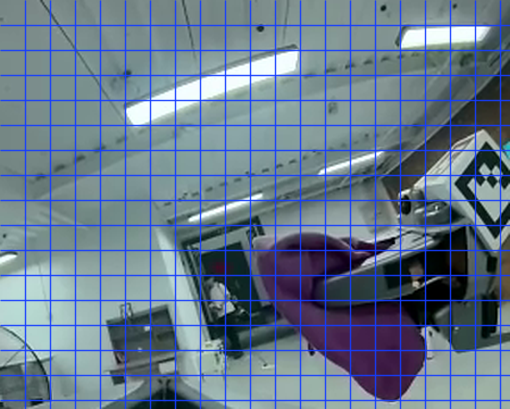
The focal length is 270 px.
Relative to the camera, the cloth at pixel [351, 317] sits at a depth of 0.21 m.
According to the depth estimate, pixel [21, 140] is 1.67 m from the camera.
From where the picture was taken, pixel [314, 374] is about 2.88 m away.
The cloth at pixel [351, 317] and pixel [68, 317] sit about 3.92 m from each other.
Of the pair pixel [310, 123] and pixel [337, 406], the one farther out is pixel [310, 123].
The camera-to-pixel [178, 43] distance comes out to 1.74 m.
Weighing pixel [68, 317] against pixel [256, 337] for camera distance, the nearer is pixel [68, 317].
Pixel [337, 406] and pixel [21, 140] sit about 3.59 m from each other.
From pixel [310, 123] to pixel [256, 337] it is 3.93 m.
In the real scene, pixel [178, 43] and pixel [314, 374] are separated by 3.53 m, point to point.
